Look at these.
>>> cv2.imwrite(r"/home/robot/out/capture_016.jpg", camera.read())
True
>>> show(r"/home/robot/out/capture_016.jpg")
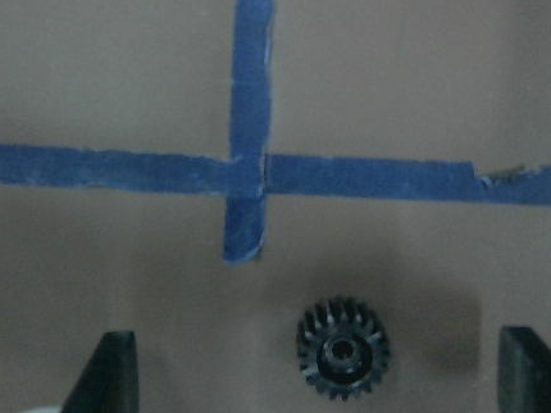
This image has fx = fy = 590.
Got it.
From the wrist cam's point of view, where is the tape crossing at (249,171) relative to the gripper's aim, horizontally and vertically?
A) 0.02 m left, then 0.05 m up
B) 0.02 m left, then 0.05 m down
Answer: A)
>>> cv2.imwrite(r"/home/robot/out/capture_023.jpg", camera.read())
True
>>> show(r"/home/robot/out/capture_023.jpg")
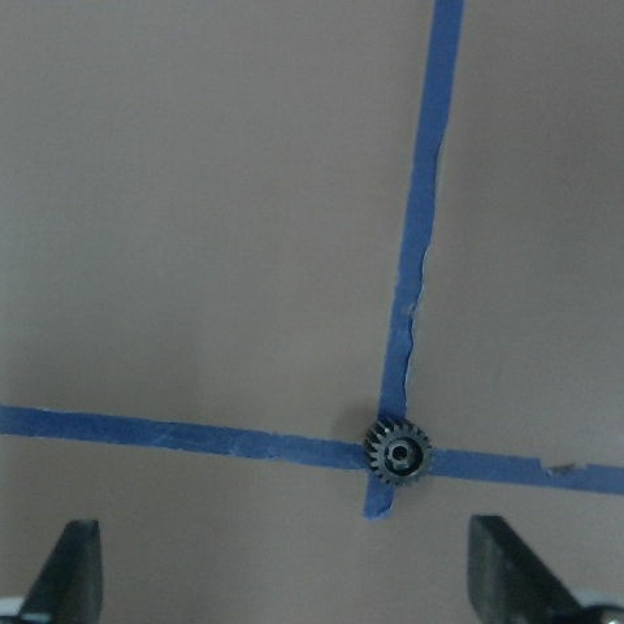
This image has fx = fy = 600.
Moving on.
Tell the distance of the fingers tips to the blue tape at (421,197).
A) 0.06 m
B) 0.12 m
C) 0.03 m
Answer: B)
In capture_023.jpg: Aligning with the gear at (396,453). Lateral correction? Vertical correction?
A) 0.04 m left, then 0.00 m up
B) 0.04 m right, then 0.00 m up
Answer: B)
